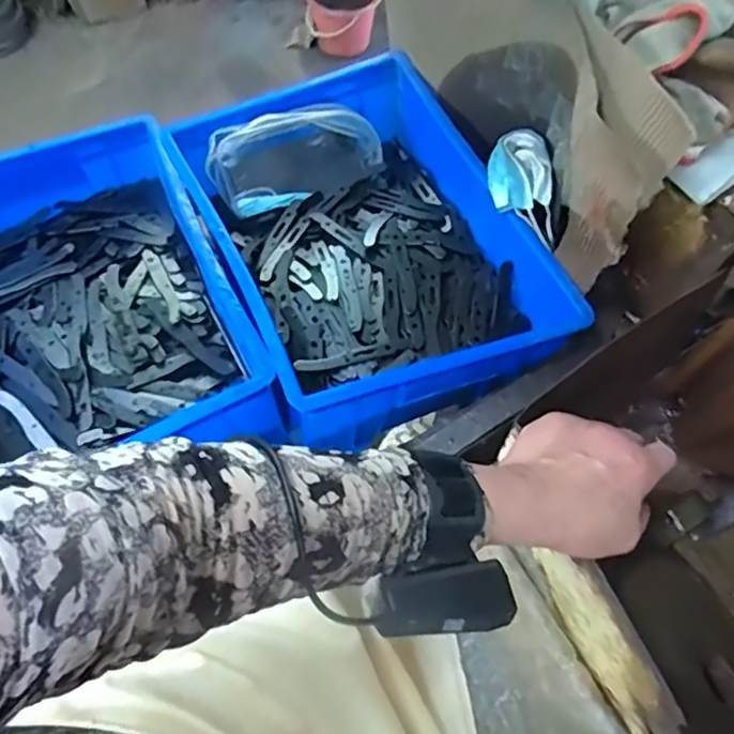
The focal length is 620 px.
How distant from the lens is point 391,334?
66.6 cm

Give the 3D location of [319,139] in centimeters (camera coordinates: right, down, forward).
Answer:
(-5.8, -27.8, 75.6)

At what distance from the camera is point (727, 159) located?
0.485 m

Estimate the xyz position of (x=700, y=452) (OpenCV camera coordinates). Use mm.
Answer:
(333, 85, 618)

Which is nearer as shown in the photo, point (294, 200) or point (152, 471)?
point (152, 471)

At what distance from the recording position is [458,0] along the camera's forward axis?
60.2 centimetres

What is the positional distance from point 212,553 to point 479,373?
0.379m

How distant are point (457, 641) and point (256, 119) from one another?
59.7cm

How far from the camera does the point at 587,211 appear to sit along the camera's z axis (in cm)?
52.1

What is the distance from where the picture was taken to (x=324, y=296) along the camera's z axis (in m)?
0.681

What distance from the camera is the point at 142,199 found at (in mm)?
766

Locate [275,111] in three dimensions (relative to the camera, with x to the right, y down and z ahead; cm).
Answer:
(-10.7, -29.7, 72.0)

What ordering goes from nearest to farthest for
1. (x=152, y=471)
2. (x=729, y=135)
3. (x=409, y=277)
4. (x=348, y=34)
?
(x=152, y=471)
(x=729, y=135)
(x=409, y=277)
(x=348, y=34)

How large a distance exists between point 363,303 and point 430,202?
16.2 centimetres

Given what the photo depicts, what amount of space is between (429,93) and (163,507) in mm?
654

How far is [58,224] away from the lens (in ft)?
2.427

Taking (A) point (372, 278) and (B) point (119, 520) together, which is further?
(A) point (372, 278)

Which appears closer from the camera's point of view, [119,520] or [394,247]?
[119,520]

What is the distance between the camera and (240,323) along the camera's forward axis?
0.584 m

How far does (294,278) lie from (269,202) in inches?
4.72

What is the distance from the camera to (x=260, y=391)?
0.542 m

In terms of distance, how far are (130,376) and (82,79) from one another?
193.9cm

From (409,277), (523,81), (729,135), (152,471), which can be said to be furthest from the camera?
(409,277)
